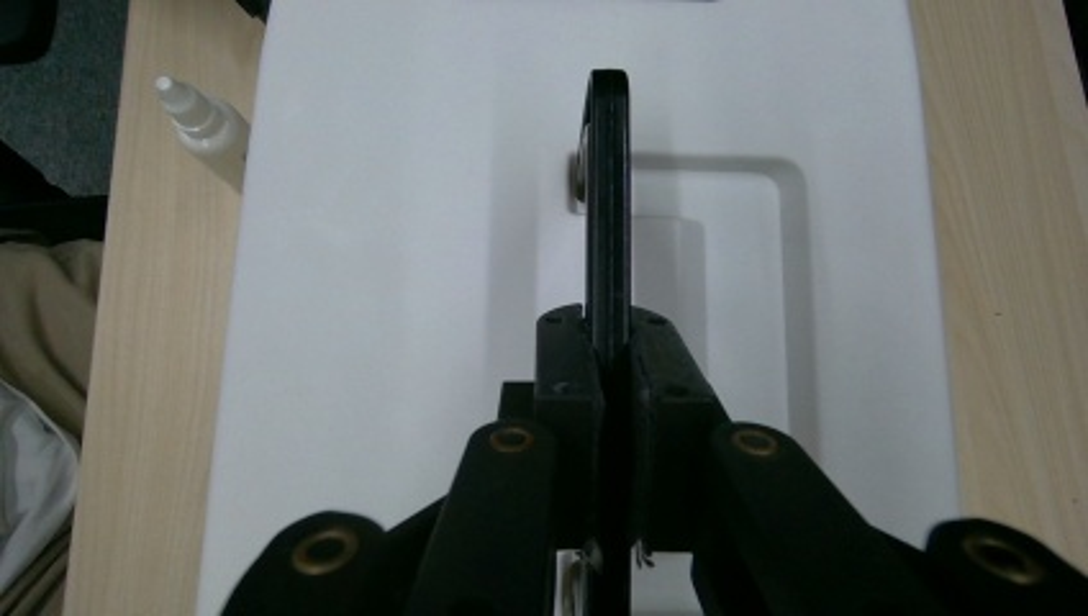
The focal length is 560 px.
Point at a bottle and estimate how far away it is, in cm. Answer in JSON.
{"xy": [209, 121], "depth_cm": 26.3}
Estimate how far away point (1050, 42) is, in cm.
36.3
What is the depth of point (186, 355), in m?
0.30
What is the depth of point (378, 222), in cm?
12.8
